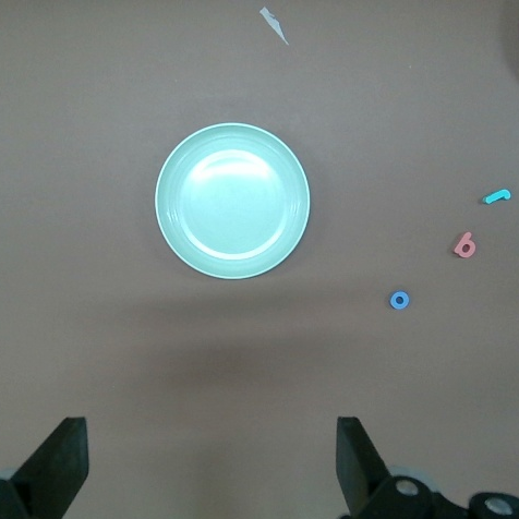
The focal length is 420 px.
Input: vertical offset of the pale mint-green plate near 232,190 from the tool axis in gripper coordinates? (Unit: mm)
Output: up: 127 mm
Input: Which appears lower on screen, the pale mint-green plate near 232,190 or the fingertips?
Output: the fingertips
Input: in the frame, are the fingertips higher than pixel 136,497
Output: yes
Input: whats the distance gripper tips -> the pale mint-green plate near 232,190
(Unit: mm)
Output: 420 mm
